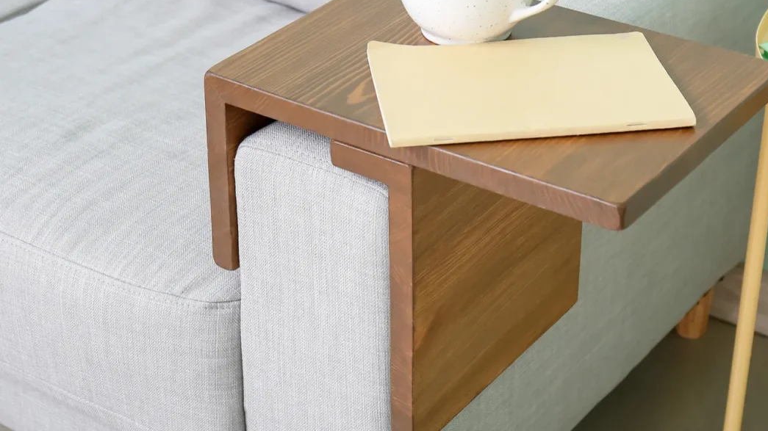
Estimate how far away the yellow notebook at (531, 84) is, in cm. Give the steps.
Opposite edges: (375, 94), (670, 75)
Real size ≈ 19.5 cm
Apparent size = √((670 − 375)² + (94 − 75)²) = 296 px
Focal length ≈ 2190 px
Depth = focal length × real size ÷ apparent size = 2190 × 19.5 ÷ 296 = 144.3 cm
